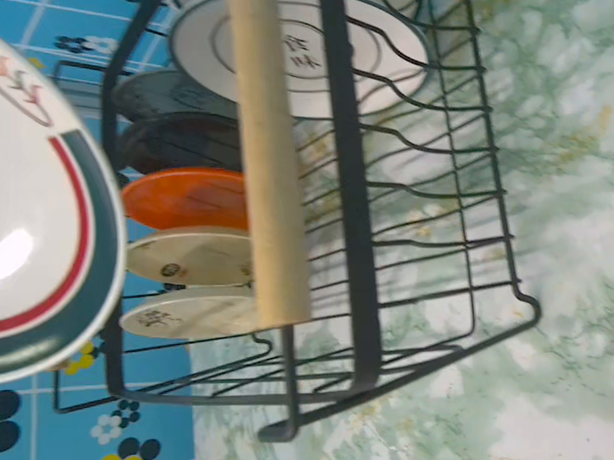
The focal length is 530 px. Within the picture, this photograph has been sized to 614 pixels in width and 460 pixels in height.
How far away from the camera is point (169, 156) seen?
0.599 m

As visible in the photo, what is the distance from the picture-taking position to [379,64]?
0.398 metres

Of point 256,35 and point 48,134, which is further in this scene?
point 48,134

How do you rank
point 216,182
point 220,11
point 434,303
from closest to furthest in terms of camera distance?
point 220,11, point 434,303, point 216,182

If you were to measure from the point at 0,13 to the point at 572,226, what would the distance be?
2.418 ft

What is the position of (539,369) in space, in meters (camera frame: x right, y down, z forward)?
(0.149, 0.086, 0.318)

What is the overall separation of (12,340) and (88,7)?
1.764 feet

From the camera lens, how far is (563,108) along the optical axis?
29.7 cm

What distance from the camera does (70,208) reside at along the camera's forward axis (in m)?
0.287

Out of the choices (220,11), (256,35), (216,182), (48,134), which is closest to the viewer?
(256,35)

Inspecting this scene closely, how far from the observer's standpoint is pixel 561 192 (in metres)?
0.300

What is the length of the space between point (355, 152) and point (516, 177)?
15.3 centimetres

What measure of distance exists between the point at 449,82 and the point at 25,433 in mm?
742

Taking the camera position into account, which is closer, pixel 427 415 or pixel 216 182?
pixel 427 415

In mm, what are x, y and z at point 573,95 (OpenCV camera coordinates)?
(163, -78, 290)

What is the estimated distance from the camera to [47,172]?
11.10 inches

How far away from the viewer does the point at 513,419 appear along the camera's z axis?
0.336 metres

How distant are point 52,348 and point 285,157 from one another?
0.183 meters

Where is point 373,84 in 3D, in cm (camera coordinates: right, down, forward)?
(5.7, -11.3, 42.8)

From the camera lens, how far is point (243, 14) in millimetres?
212

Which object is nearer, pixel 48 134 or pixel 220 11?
pixel 48 134

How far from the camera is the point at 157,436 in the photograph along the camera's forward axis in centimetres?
92.2

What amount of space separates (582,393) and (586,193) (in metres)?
0.114
